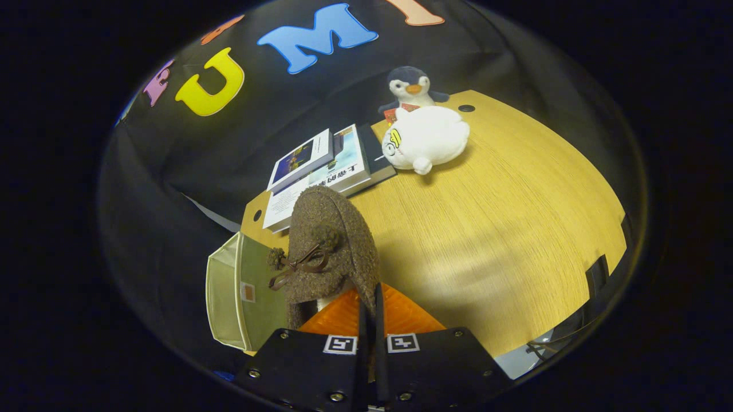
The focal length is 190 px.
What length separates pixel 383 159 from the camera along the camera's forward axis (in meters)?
0.422

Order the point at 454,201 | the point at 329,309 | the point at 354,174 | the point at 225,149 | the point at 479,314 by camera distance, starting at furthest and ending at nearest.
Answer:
1. the point at 225,149
2. the point at 354,174
3. the point at 454,201
4. the point at 479,314
5. the point at 329,309

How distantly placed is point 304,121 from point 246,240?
22.58 inches

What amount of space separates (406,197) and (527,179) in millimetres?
263

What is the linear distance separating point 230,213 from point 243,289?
0.958 m

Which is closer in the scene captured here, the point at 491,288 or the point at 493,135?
the point at 491,288

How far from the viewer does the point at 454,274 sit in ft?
0.883

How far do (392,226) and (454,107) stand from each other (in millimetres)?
501

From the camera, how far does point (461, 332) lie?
0.206 feet

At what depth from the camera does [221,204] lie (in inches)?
33.14

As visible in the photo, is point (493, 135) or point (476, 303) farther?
point (493, 135)

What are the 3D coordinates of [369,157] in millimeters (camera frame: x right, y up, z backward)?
(-5, 160, -447)

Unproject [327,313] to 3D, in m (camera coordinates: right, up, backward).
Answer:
(-0.027, -0.070, -0.097)

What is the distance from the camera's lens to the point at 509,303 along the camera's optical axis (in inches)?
7.75

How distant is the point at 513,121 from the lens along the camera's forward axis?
34.9 cm

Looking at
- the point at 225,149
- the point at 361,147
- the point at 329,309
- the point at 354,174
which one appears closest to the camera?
the point at 329,309

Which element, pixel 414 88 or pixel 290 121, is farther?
pixel 290 121

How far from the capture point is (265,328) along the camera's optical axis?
21.9 centimetres

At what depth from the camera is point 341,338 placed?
0.066 metres

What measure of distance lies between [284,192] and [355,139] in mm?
261

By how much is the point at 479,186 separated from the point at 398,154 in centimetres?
18.3

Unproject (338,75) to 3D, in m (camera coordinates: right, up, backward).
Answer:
(-0.118, 0.566, -0.489)

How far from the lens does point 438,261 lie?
0.292 m
